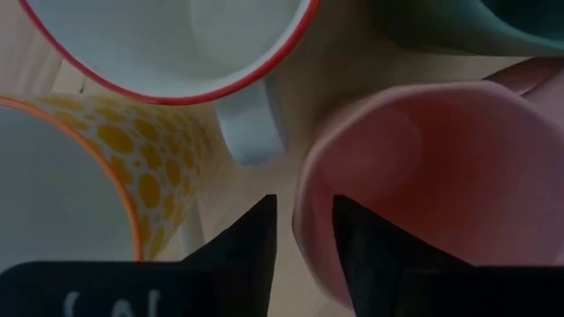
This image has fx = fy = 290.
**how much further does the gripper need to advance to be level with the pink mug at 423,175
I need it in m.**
approximately 0.054 metres

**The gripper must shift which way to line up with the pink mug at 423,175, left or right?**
right

